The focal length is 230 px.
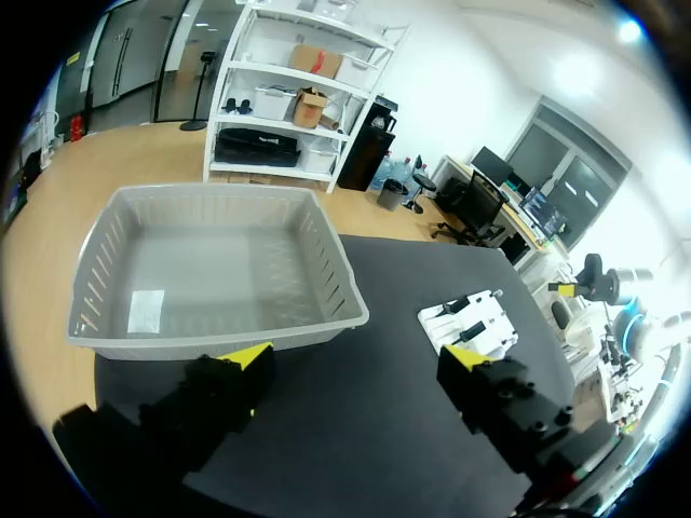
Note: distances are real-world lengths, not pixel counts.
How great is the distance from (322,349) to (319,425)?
0.317ft

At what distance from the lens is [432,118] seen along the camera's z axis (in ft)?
6.84

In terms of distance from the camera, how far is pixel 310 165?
1.80 metres

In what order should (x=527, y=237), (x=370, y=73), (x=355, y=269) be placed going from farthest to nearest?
(x=527, y=237), (x=370, y=73), (x=355, y=269)

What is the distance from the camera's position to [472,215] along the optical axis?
6.439ft

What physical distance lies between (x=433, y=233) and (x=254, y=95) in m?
2.18

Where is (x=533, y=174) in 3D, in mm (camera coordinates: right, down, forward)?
(2515, -1265, 2286)

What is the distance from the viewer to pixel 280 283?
0.31 m

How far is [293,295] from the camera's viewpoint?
305mm

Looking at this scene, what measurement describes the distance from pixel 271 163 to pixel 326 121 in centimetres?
57.3

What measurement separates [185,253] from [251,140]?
1671 mm

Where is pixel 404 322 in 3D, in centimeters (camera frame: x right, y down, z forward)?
(7.8, 9.4, 35.1)

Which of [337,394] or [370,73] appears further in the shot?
[370,73]

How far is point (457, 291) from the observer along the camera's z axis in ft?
1.55

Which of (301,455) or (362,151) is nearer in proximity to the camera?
(301,455)

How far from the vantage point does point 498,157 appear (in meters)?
2.31

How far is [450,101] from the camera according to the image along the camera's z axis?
195.7 cm

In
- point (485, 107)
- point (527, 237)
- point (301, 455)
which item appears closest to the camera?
point (301, 455)

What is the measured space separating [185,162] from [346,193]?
1.62 meters

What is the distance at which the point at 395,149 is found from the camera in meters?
2.30

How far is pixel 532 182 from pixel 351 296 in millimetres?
3449

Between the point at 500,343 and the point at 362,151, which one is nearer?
the point at 500,343

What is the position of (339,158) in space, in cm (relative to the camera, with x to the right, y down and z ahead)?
(-14.2, -92.9, 184.3)
